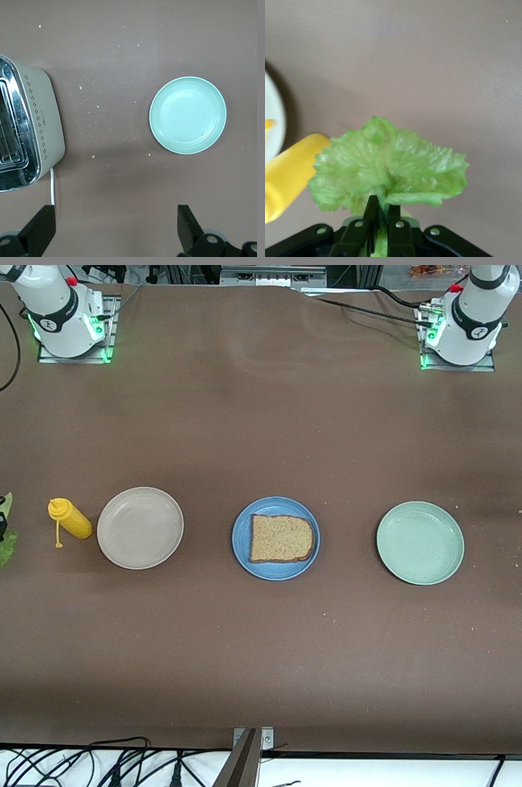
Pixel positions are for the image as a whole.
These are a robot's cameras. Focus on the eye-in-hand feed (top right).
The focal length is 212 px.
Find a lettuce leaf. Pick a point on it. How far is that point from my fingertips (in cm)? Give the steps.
Where the fingertips would meet: at (385, 209), depth ≈ 16.4 cm
Lettuce leaf: at (387, 173), depth ≈ 13.9 cm
Forward = object depth - fingertip depth = 13.9 - 16.4 = -2.5 cm
Right of the fingertips ≈ 0.3 cm
Down from the fingertips ≈ -3.3 cm
Straight-line distance = sqrt(forward^2 + right^2 + down^2) = sqrt((-2.5)^2 + 0.3^2 + (-3.3)^2) = 4.2 cm
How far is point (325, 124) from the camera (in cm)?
29.7
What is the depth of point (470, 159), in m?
0.30
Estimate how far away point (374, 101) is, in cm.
28.4
